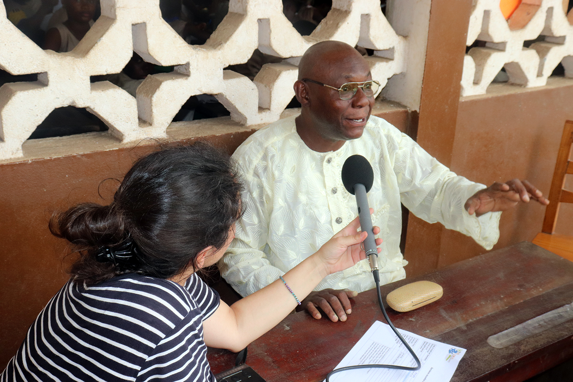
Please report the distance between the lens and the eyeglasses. 1.89 m
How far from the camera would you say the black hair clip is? 1.34 m
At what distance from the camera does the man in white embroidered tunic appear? 1.96 m
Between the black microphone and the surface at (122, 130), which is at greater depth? The surface at (122, 130)
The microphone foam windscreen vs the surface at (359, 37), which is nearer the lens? The microphone foam windscreen
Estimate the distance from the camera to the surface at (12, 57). 1.68 m
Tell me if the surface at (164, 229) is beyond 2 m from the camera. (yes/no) No
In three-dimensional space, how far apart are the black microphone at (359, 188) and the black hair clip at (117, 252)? 0.48 m
